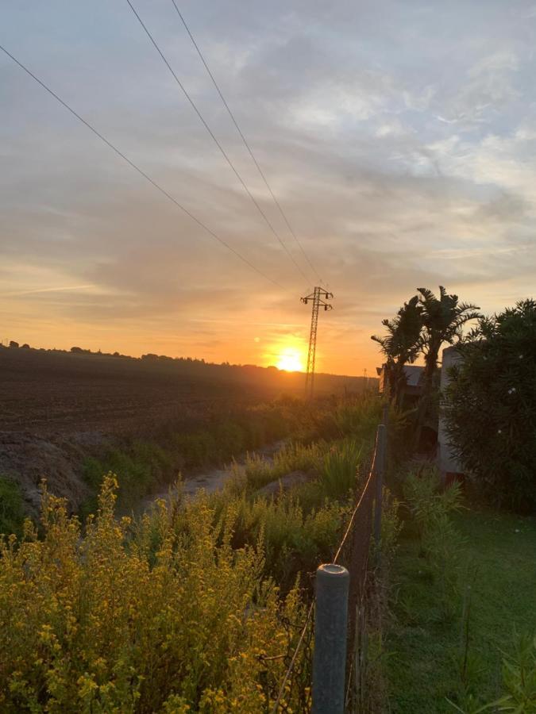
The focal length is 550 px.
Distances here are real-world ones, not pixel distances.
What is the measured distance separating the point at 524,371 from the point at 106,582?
8892 millimetres

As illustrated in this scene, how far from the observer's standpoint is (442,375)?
16047 mm

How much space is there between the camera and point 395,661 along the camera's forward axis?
14.7 feet

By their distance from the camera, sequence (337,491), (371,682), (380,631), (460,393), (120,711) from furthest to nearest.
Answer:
(460,393) → (337,491) → (380,631) → (371,682) → (120,711)

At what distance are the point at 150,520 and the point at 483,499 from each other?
7.96 metres

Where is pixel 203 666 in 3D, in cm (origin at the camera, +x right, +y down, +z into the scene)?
(-33, 160, 282)

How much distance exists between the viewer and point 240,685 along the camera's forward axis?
7.34 feet

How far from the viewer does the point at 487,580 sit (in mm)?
6516

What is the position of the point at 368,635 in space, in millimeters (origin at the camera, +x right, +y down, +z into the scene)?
(728, 2010, 3949)

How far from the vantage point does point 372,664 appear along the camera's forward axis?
359cm

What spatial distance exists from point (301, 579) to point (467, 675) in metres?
1.91

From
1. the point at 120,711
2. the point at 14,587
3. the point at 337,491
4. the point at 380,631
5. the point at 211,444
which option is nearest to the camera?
the point at 120,711

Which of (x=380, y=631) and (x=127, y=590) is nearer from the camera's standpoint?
(x=127, y=590)

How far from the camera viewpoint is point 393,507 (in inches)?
298

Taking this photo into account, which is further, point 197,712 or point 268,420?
point 268,420

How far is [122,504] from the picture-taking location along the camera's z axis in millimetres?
11242

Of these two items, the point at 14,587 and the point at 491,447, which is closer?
the point at 14,587

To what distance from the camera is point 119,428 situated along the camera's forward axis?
15297 millimetres

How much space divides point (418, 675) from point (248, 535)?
113 inches

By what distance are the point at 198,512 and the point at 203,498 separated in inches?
43.1

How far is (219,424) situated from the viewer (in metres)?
18.8

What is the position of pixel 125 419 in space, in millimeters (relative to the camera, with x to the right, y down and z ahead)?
(-5261, 2294, 20125)

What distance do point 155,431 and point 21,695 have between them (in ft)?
43.0
